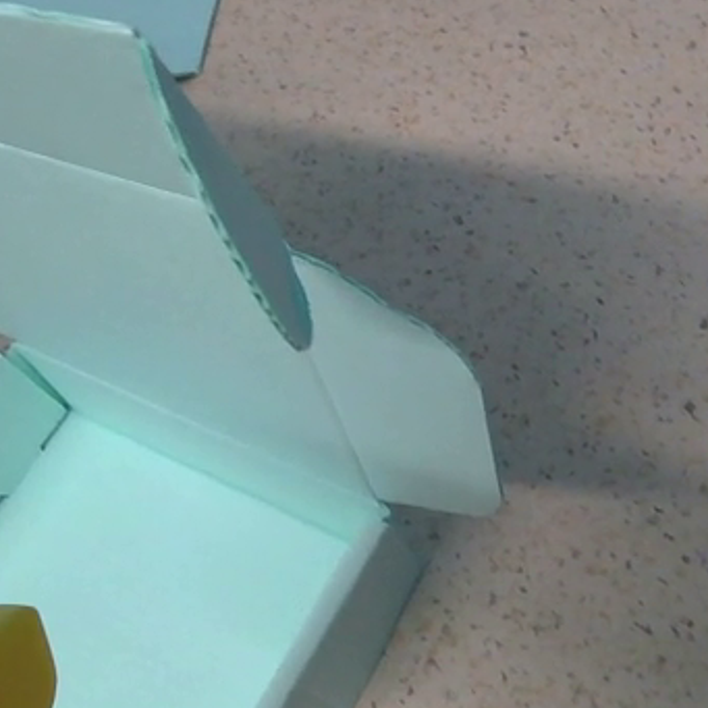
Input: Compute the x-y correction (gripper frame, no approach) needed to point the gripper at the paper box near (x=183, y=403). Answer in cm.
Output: 7.0 centimeters left and 3.8 centimeters down
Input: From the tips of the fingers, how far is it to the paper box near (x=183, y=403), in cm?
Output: 14.4 centimeters
